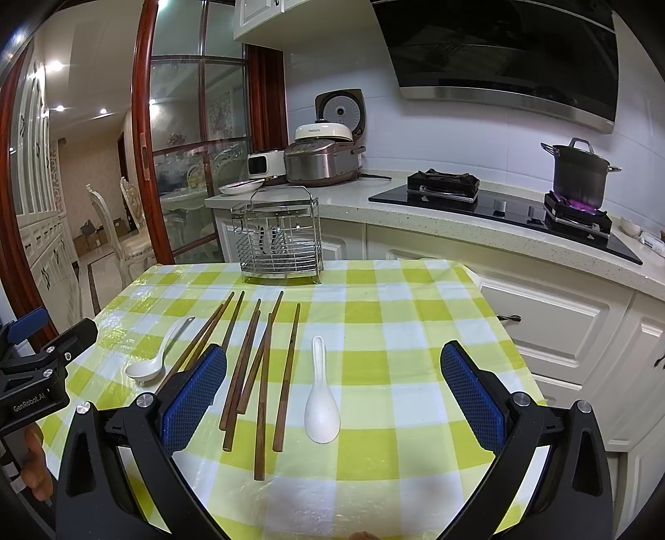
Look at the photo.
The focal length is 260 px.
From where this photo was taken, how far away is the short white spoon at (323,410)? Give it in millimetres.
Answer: 232 millimetres
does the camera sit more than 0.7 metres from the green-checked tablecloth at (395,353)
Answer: No
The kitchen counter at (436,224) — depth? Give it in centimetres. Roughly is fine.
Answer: 51 centimetres
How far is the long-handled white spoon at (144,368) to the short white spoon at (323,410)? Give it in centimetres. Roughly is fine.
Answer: 25 centimetres
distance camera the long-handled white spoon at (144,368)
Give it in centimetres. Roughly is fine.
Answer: 26 centimetres
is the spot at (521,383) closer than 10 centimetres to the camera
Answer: No
